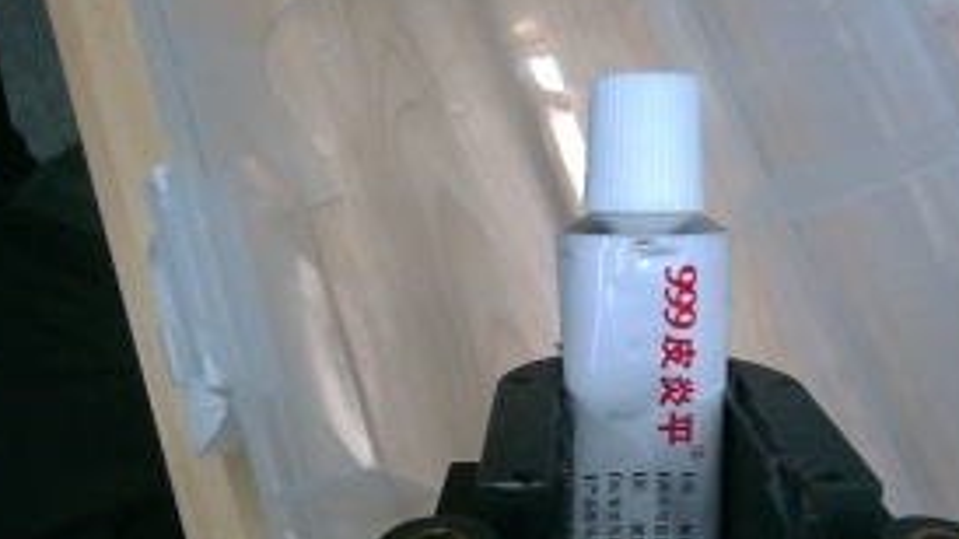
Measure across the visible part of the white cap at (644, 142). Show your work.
Physical size ≈ 1.7 cm
Endpoints: (644, 75), (644, 211)
Apparent size = 211 - 75 = 136 px
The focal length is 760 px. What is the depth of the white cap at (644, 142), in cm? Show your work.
Distance from the camera = focal length * physical size / apparent size = 760 * 1.7 / 136 = 9.5 cm
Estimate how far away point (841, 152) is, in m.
0.30
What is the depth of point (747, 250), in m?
0.29
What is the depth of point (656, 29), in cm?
30.7
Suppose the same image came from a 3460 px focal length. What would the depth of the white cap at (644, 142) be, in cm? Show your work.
Distance from the camera = focal length * physical size / apparent size = 3460 * 1.7 / 136 = 43.2 cm
